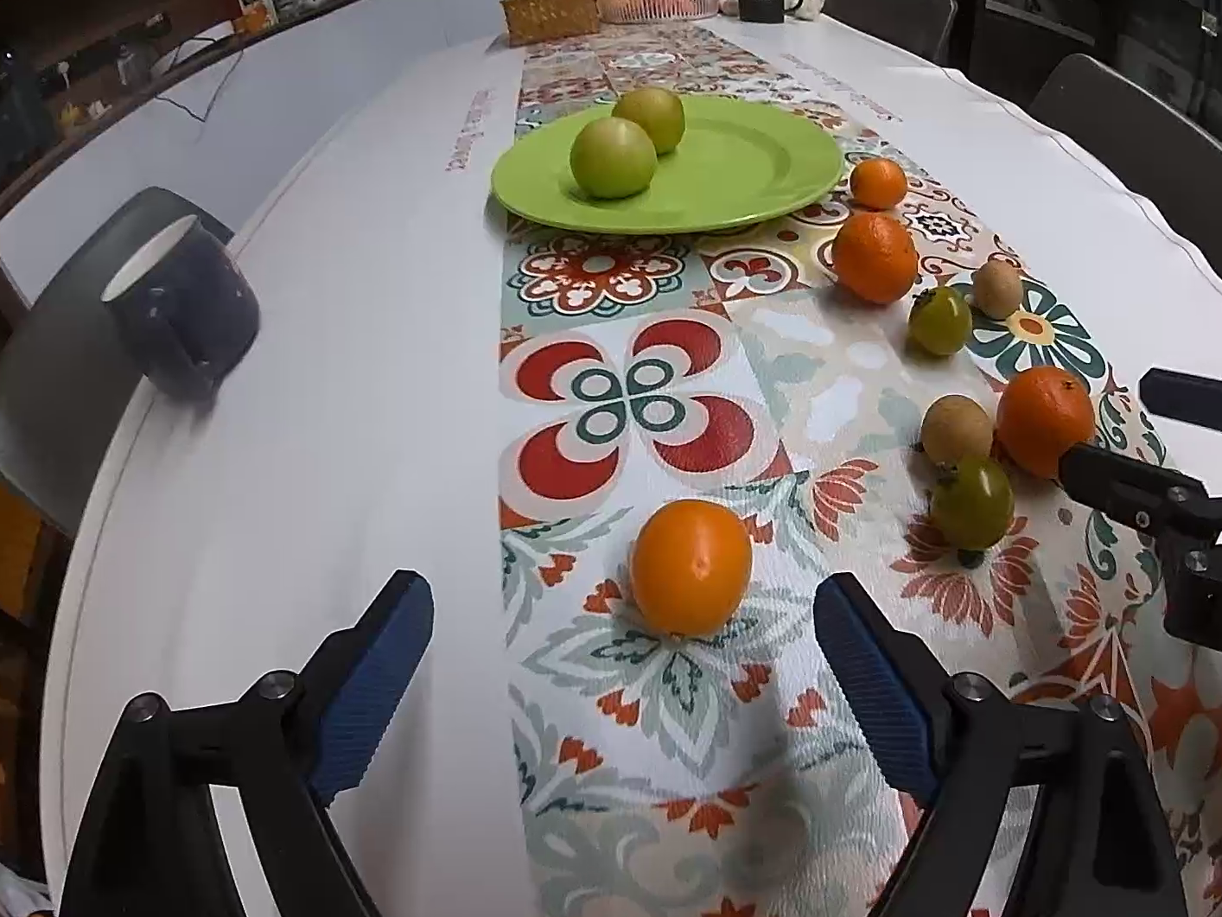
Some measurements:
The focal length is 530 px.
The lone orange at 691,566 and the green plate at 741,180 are 0.25 m apart.
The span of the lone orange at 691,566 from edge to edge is 0.03 m.
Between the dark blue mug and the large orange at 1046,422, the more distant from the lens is the dark blue mug.
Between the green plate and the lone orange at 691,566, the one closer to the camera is the lone orange.
